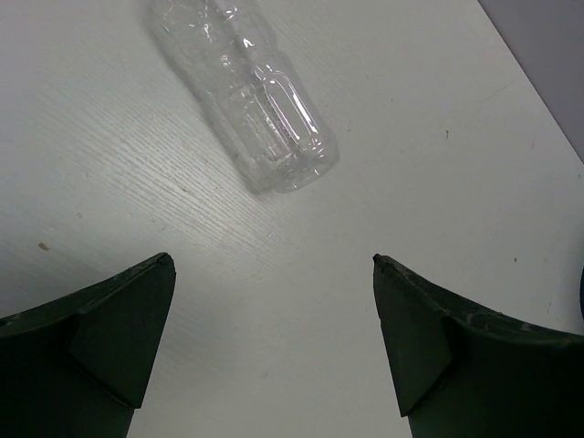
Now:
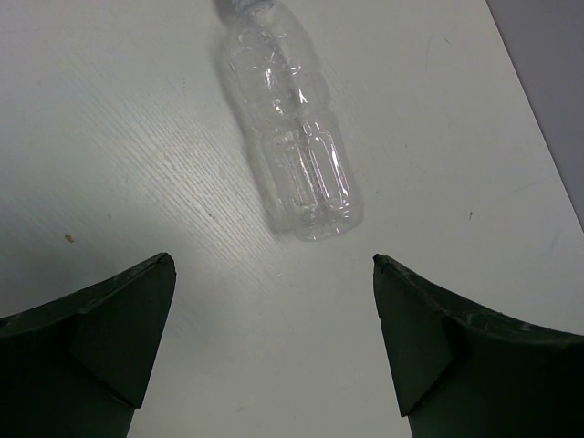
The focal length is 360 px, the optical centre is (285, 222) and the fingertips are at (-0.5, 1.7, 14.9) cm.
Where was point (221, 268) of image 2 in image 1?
[209, 242]
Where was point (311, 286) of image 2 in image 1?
[304, 237]
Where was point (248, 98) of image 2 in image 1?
[192, 59]
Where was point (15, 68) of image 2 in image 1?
out of view
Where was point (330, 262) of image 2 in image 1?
[317, 207]
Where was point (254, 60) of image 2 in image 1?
[188, 18]
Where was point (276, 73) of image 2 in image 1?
[214, 23]
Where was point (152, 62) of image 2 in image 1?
[80, 42]
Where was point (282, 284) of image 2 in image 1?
[276, 243]
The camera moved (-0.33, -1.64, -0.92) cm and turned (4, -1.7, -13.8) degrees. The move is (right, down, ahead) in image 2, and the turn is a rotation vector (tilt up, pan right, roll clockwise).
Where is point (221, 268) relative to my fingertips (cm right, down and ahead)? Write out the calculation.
Match in image 1: (209, 242)
Lens distortion: small
With the camera's turn undone = (209, 242) rotated by (-4, 1.7, 13.8) degrees = (214, 249)
Shift in y = 249 - 268 = -19 px
Pixels from centre = 249 - 222 = 27 px
Depth = (focal length * move down - pixels from centre * move ahead) / shift = (360 * (-1.64) - 27 * (-0.92)) / (-19) = (-590.4 - (-24.84)) / (-19) = -565.56 / (-19) = 29.8 cm
Right of the camera = (x - centre x) * depth / focal length = (221 - 285) * 29.8 / 360 = -5.3 cm
Down from the camera = (y - centre y) * depth / focal length = (268 - 222) * 29.8 / 360 = 3.8 cm
Offset = (right, down, depth) - fingertips = (-5.3, 3.8, 29.8) - (-0.5, 1.7, 14.9) = (-4.8, 2.1, 14.9) cm
Would closing now pinch that exact spot? no
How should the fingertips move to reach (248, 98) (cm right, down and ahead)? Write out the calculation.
Match in image 1: (192, 59)
Lens distortion: small
With the camera's turn undone = (192, 59) rotated by (-4, 1.7, 13.8) degrees = (243, 74)
Shift in y = 74 - 98 = -24 px
Pixels from centre = 74 - 222 = -148 px
Depth = (focal length * move down - pixels from centre * move ahead) / shift = (360 * (-1.64) - (-148) * (-0.92)) / (-24) = (-590.4 - 136.16) / (-24) = -726.56 / (-24) = 30.3 cm
Right of the camera = (x - centre x) * depth / focal length = (248 - 285) * 30.3 / 360 = -3.1 cm
Down from the camera = (y - centre y) * depth / focal length = (98 - 222) * 30.3 / 360 = -10.4 cm
Offset = (right, down, depth) - fingertips = (-3.1, -10.4, 30.3) - (-0.5, 1.7, 14.9) = (-2.6, -12.1, 15.4) cm
Would closing now pinch that exact spot? no
